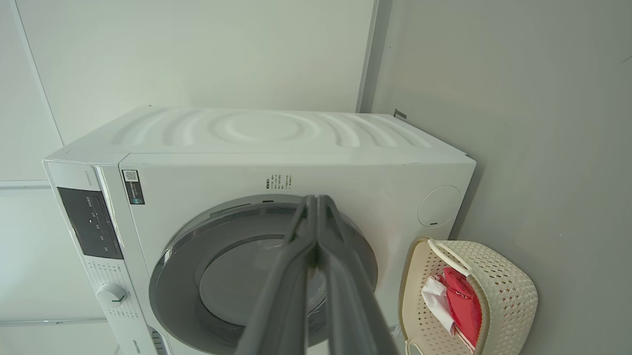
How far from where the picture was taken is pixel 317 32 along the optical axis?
0.918 m

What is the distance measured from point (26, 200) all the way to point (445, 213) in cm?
148.9

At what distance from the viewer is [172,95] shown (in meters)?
0.927

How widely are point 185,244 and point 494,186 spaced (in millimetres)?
627

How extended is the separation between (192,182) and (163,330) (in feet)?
1.260

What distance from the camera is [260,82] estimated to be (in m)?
0.956

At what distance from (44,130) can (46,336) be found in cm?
104.8

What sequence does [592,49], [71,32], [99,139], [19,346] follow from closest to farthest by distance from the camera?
[592,49]
[99,139]
[71,32]
[19,346]

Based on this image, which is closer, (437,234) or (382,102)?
(437,234)

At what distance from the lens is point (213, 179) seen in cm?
45.7

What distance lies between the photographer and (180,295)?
0.491 m

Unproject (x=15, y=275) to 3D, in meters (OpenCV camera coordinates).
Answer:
(-1.408, 0.455, 1.083)

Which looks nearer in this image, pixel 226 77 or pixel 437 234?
pixel 437 234

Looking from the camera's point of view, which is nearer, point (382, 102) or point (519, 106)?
point (519, 106)

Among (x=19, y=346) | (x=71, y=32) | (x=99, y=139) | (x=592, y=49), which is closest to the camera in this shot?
(x=592, y=49)

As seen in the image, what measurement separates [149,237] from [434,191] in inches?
21.74

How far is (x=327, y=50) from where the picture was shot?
0.946 m

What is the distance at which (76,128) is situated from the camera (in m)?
0.912

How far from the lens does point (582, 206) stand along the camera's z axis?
39.4 centimetres

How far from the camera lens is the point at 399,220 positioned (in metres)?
0.544

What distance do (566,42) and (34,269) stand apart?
1948mm

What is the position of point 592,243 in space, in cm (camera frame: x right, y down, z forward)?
(40.5, 9.6, 37.2)

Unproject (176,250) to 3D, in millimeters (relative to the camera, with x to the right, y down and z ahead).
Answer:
(-243, 127, 439)
